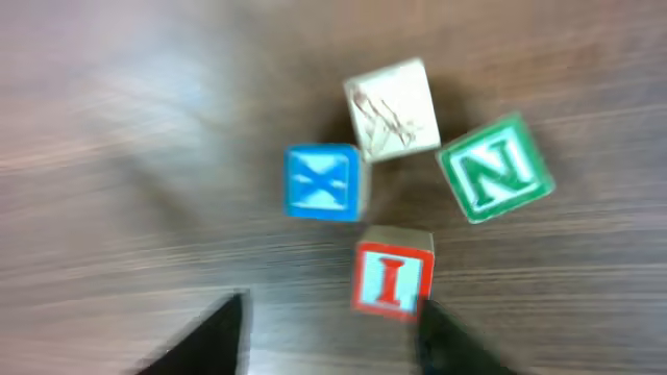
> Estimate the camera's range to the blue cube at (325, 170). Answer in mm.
137 mm from the camera.
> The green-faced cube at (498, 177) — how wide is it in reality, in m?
Somewhere near 0.031 m.
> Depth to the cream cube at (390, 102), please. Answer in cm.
Somewhere near 12.7 cm.
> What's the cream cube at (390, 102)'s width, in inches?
That'd be about 1.2 in.
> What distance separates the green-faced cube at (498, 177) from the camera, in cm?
That's 12.0 cm.
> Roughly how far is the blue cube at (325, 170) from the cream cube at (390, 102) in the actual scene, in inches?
Around 1.4 in.
